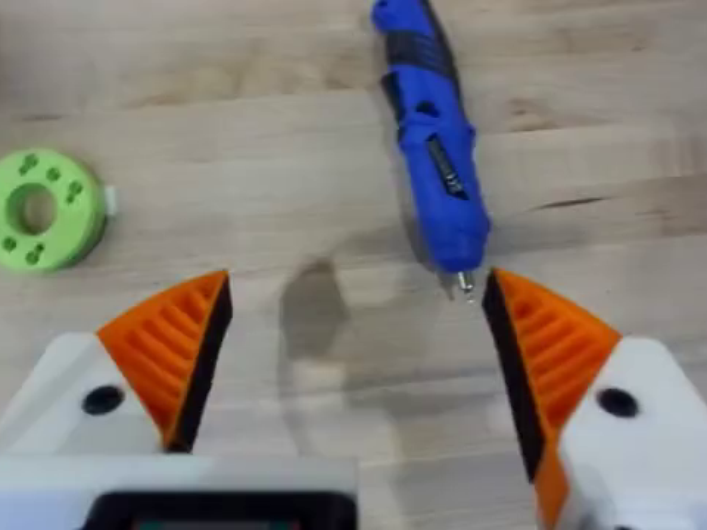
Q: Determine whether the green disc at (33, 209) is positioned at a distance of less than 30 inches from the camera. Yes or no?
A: yes
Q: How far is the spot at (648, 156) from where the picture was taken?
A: approx. 16.4 inches
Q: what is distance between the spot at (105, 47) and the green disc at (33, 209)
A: approx. 5.3 inches
